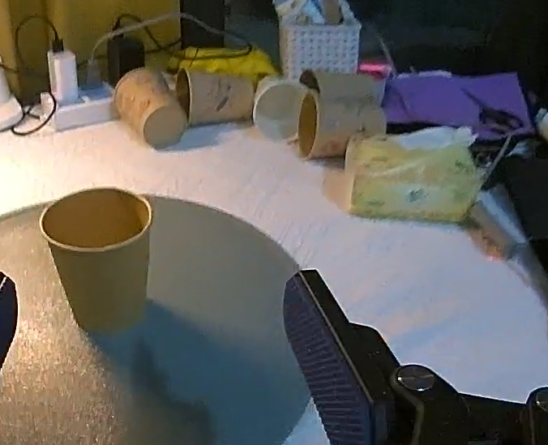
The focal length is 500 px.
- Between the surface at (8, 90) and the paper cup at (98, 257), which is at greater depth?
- The surface at (8, 90)
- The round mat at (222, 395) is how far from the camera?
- 0.287 m
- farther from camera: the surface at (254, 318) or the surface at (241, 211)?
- The surface at (241, 211)
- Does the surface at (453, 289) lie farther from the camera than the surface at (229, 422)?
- Yes
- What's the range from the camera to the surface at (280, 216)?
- 0.452 m
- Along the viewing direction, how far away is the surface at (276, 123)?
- 0.567 m
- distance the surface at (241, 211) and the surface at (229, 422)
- 0.219 m
